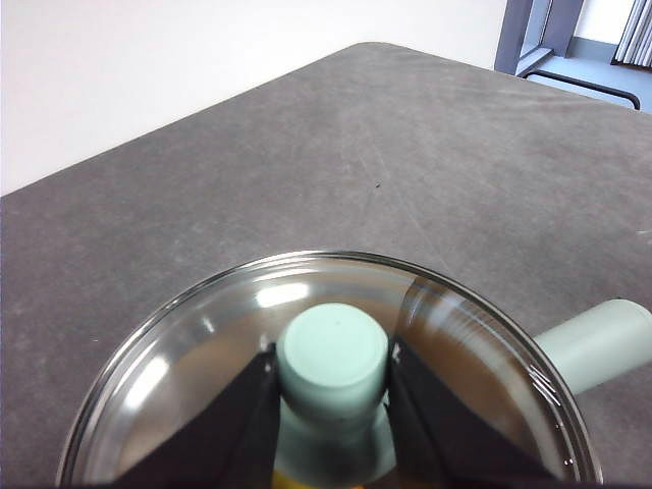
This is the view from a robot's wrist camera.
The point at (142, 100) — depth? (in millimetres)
approximately 570 mm
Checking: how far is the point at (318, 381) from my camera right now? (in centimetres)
approximately 11.1 cm
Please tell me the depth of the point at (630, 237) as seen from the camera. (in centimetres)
approximately 43.9 cm
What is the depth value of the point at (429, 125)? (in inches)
approximately 23.9 in
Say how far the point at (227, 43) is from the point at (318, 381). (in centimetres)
approximately 62.1 cm
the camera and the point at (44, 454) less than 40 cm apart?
yes
